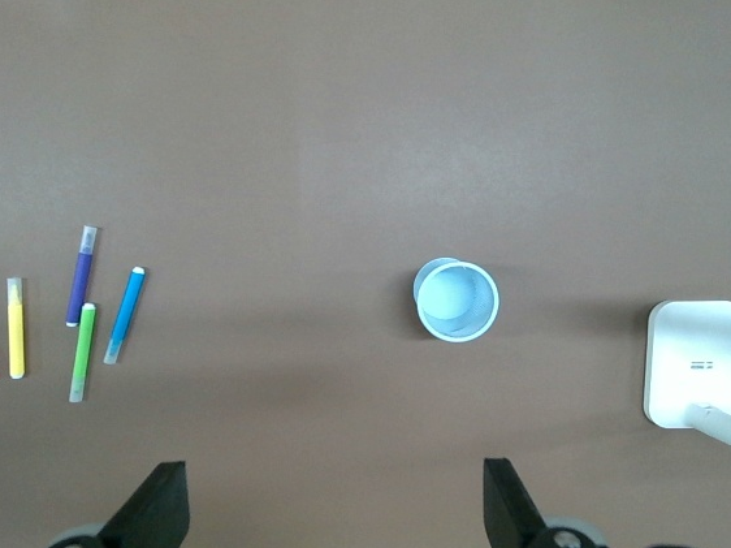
- At what distance from the camera does the spot at (725,169) appear? Use a full sentence.
- In this image, the depth of the spot at (725,169) is roughly 63.1 cm.
- Kindly provide the distance between the spot at (697,194) and the spot at (345,480). Use a full sentence.
- The 3D distance between the spot at (697,194) and the spot at (345,480) comes to 58.9 cm.
- Is the separation between the spot at (200,136) and the camera under 40 cm?
- No
- Distance between the spot at (493,5) and the spot at (146,16) please
Use a full sentence.
- The distance separating the spot at (493,5) and the spot at (146,16) is roughly 42.6 cm.
- Depth of the spot at (324,219) from the viewer? Use a full sentence.
- The spot at (324,219) is at a depth of 64.1 cm.
- What's the camera's distance to the spot at (697,194)? Use a full sentence.
- The distance between the lens and the spot at (697,194) is 63.4 cm.
- Where along the depth axis is the spot at (146,16), counting from the camera? Use a full sentence.
- From where the picture was taken, the spot at (146,16) is about 62.3 cm away.
